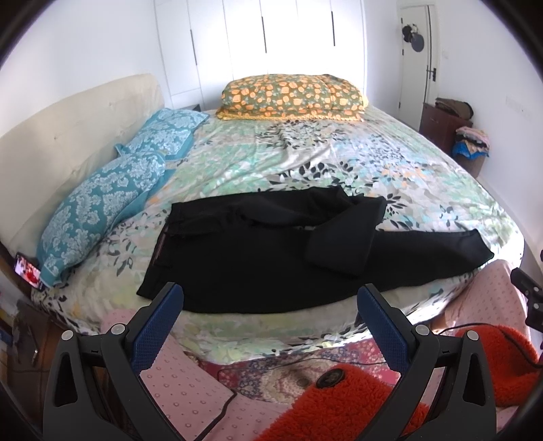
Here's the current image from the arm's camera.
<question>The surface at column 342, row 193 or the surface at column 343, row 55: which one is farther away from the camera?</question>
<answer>the surface at column 343, row 55</answer>
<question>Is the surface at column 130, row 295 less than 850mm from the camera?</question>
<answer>yes</answer>
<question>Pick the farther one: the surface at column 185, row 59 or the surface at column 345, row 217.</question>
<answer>the surface at column 185, row 59</answer>
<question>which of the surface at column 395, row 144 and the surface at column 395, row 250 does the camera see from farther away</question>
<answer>the surface at column 395, row 144</answer>
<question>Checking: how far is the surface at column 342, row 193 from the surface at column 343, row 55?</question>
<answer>2254mm</answer>
